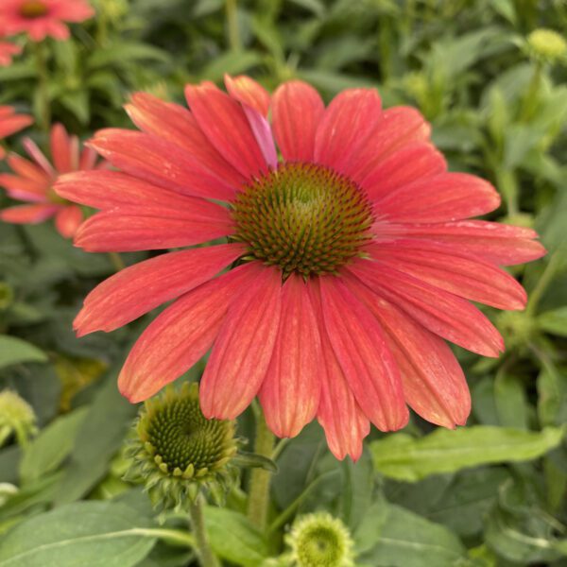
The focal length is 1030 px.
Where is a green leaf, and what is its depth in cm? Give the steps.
Location: (459, 450)
Opposite edges: (374, 459), (561, 437)
Size in the image = sqrt((561 - 374)^2 + (459 - 437)^2) = 188 px
Actual size ≈ 5.0 cm
Distance from the camera = focal length * actual size / size in the image = 1030 * 5.0 / 188 = 27.4 cm
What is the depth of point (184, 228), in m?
0.21
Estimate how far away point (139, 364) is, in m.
0.19
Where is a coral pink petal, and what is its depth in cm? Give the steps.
Location: (338, 400)
Opposite edges: (312, 286), (352, 458)
Size in the image = sqrt((352 - 312)^2 + (458 - 286)^2) = 177 px
Actual size ≈ 3.2 cm
Distance from the camera = focal length * actual size / size in the image = 1030 * 3.2 / 177 = 18.6 cm
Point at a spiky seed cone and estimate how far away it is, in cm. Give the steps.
Location: (181, 450)
Opposite edges: (165, 388), (194, 501)
Size in the image = sqrt((194 - 165)^2 + (501 - 388)^2) = 117 px
Actual size ≈ 2.3 cm
Distance from the camera = focal length * actual size / size in the image = 1030 * 2.3 / 117 = 20.2 cm
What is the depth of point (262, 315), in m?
0.20
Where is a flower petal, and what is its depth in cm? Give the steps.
Location: (150, 285)
Opposite edges: (73, 323), (239, 244)
Size in the image = sqrt((239 - 73)^2 + (323 - 244)^2) = 184 px
Actual size ≈ 3.5 cm
Distance from the camera = focal length * actual size / size in the image = 1030 * 3.5 / 184 = 19.6 cm
